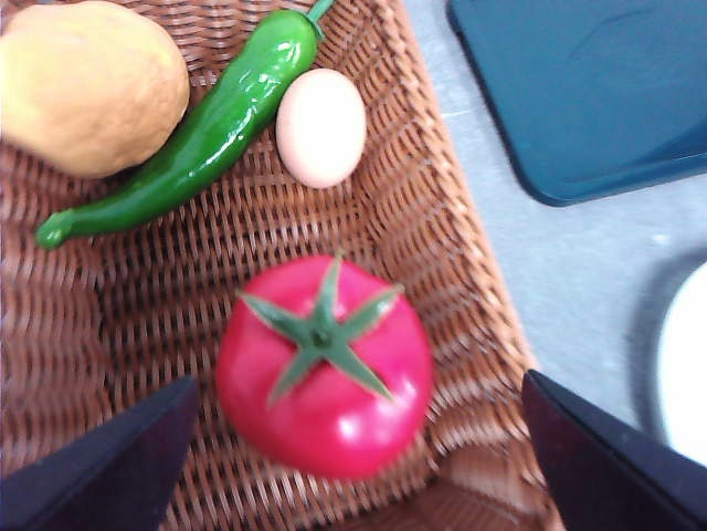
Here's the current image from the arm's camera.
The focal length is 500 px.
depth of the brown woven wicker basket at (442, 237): 0.22 metres
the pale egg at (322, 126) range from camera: 0.23 metres
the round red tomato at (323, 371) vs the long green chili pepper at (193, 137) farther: The long green chili pepper
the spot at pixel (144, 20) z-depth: 0.22 metres
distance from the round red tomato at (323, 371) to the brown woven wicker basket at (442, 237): 0.08 metres
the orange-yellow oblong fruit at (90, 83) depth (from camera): 0.19 metres
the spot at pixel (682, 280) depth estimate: 0.30 metres
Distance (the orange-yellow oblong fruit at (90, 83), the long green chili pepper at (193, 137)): 0.05 metres
